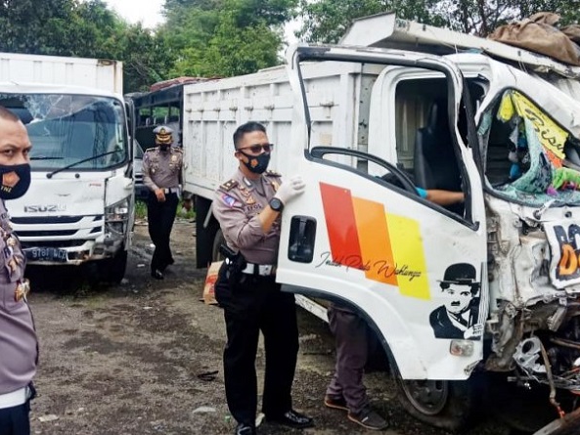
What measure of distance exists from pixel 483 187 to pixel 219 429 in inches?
87.2

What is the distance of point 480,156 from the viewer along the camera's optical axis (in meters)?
3.77

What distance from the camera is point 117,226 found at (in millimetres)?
7849

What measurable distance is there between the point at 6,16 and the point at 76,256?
12.8 metres

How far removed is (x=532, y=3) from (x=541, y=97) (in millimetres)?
12259

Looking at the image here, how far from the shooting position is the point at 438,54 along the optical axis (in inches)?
194

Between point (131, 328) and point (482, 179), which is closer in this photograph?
point (482, 179)

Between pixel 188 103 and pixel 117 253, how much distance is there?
2460 mm

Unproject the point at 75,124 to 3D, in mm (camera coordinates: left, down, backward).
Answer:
(2310, -1003, -7808)

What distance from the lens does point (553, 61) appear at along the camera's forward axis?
15.4ft

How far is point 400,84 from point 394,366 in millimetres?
1809

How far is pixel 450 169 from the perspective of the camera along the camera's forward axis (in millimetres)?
4280

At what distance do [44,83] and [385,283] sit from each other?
638cm

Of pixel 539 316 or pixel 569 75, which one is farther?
pixel 569 75

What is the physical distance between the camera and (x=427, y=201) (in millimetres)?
3604

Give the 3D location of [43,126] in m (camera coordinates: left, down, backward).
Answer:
(2.61, -0.97, -7.69)

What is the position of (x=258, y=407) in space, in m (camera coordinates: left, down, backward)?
(0.21, 1.28, -4.85)

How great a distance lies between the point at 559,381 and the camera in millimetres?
3549

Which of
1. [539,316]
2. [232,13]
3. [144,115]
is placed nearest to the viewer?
[539,316]

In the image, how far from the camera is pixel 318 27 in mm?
16880

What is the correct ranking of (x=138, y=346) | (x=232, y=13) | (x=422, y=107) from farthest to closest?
(x=232, y=13) → (x=138, y=346) → (x=422, y=107)

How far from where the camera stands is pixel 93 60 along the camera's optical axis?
9341 millimetres

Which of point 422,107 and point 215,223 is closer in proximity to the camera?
point 422,107
